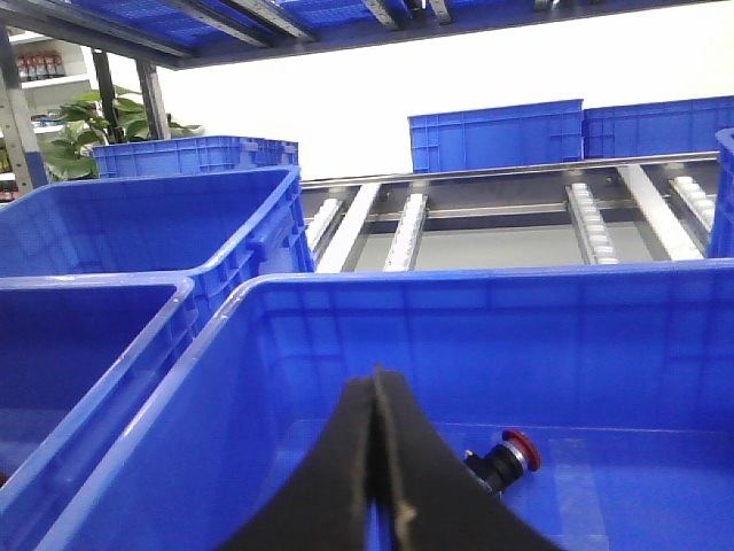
What's the distance to point x=668, y=436 from the camera position? -> 48.4 centimetres
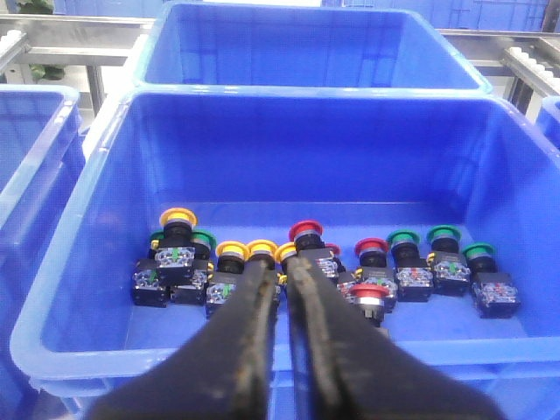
What's the distance to point x=452, y=137 from the camera position? -> 52.5 centimetres
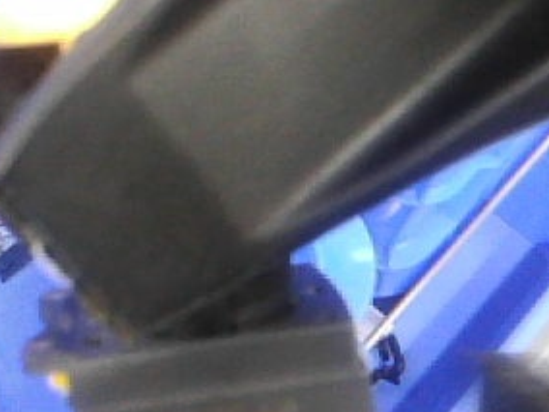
What's the distance to point x=142, y=372 from the camera position? -> 10.3 centimetres
